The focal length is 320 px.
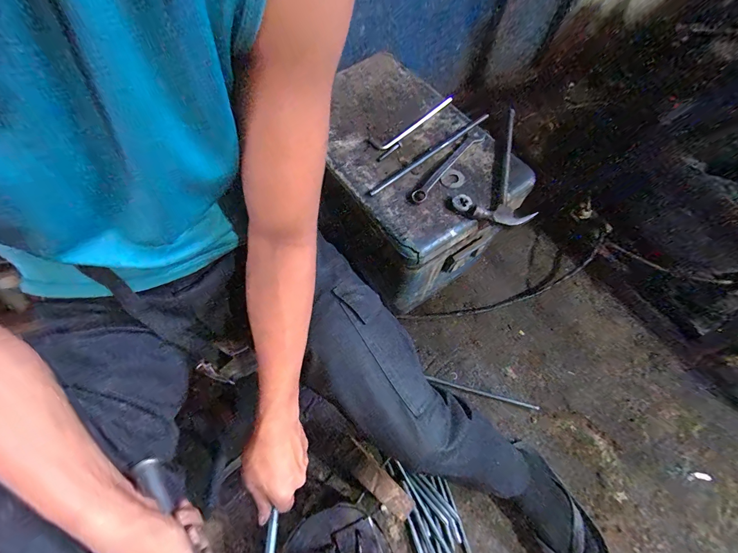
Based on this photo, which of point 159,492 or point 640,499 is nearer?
point 159,492

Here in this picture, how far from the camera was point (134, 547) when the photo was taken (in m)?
0.291

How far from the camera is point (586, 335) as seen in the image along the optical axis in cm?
87.8

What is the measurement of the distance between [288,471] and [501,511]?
57.1 cm

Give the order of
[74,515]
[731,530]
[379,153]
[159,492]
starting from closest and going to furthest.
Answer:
1. [74,515]
2. [159,492]
3. [379,153]
4. [731,530]

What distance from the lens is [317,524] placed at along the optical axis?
536 mm

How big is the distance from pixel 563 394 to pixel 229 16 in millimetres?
961

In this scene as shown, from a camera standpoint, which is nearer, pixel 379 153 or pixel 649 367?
pixel 379 153

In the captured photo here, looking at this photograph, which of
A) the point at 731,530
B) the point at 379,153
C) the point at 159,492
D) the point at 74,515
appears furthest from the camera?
the point at 731,530

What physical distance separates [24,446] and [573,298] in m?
1.094

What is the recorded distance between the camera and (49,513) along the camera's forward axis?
0.278 m

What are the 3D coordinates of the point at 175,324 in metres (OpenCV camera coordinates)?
(-0.247, 0.062, 0.405)

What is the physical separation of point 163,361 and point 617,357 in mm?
1021

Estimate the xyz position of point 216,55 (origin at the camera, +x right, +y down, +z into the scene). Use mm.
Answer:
(-86, -125, 179)

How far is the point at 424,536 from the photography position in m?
0.675

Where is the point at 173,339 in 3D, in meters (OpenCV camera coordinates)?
(-0.257, 0.083, 0.417)

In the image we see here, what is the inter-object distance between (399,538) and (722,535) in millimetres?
723

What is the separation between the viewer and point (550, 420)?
79.6cm

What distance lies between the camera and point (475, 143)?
2.130ft

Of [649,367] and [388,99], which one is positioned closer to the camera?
[388,99]

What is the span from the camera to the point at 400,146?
648 millimetres

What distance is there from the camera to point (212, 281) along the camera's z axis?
1.294 ft

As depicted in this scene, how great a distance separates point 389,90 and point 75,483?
32.20 inches
